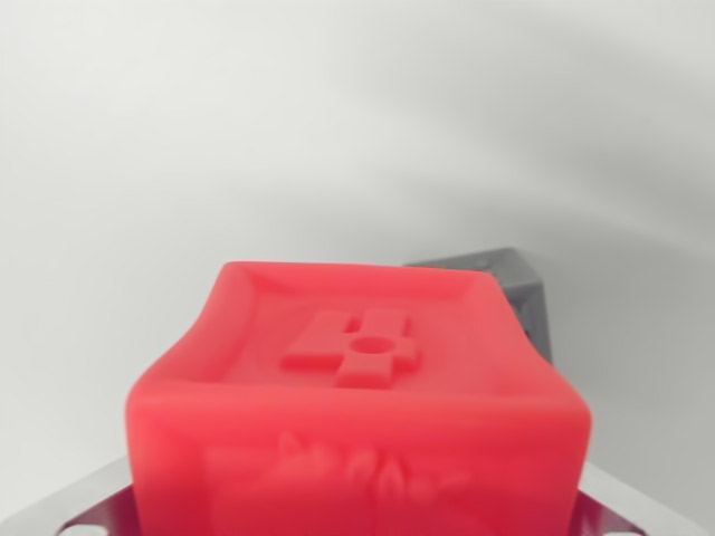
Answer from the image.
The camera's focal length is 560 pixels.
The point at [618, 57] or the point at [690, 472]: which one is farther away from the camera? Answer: the point at [690, 472]
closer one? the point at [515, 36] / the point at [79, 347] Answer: the point at [515, 36]
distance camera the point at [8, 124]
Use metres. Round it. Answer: 0.26 metres
